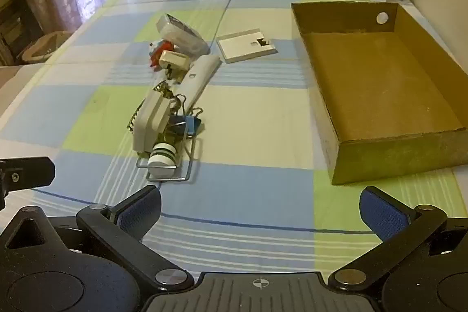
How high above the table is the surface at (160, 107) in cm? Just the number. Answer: 4.7
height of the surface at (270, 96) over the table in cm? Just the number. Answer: 0.0
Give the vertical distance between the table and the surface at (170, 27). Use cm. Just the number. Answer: 6.0
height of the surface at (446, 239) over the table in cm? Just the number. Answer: 19.1
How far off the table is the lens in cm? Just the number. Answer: 26.9
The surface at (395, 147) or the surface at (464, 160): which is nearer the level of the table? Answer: surface at (464, 160)
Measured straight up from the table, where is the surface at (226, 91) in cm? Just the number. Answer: 0.0
